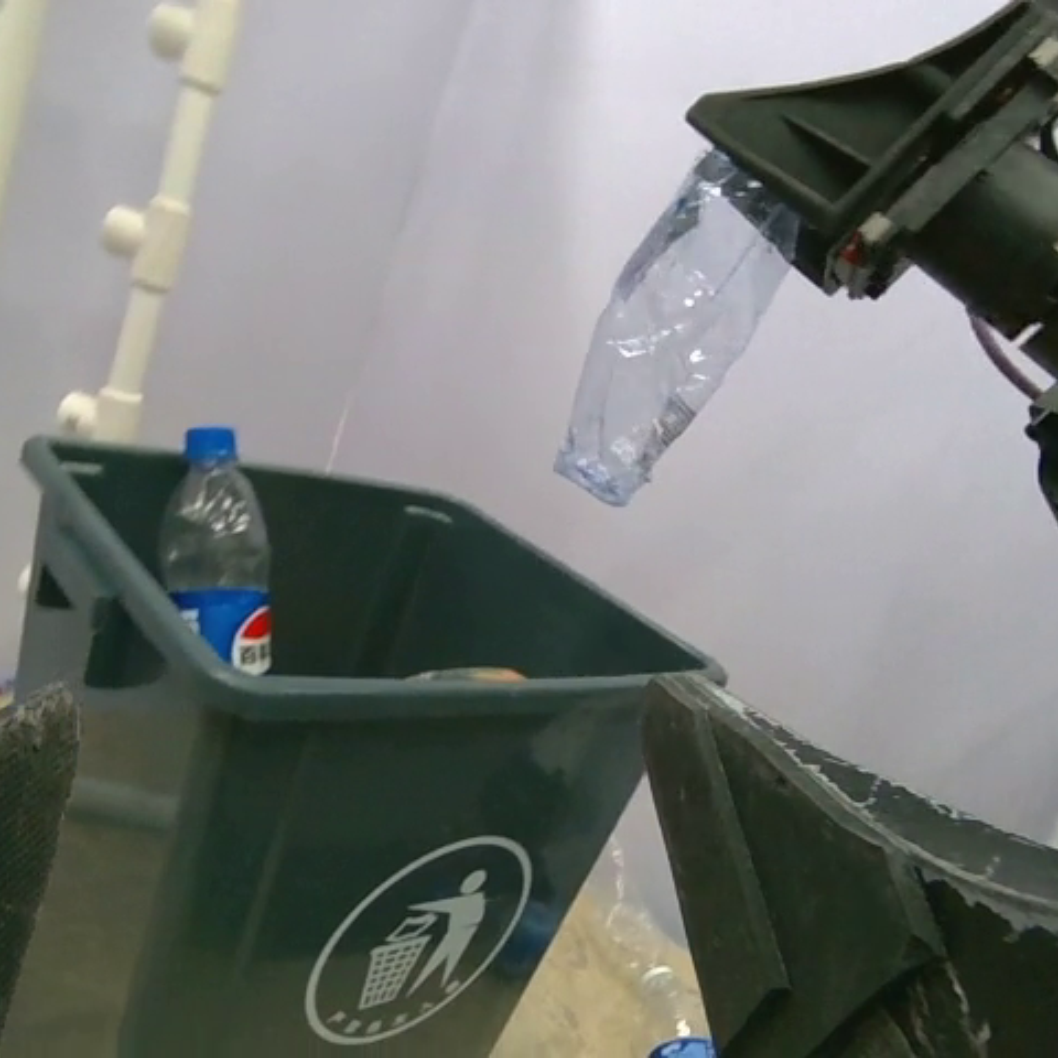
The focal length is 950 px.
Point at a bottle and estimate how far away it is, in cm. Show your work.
Location: (214, 534)
Endpoints: (159, 551), (270, 551)
Span in pixels = 270 - 159 = 111 px
Physical span ≈ 6.2 cm
Distance from the camera = focal length · physical span / span in pixels = 950 · 6.2 / 111 = 53.1 cm
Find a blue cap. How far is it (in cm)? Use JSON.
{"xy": [208, 439], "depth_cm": 54.7}
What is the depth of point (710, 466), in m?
0.885
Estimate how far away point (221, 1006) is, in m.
0.406
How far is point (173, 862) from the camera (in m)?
0.369
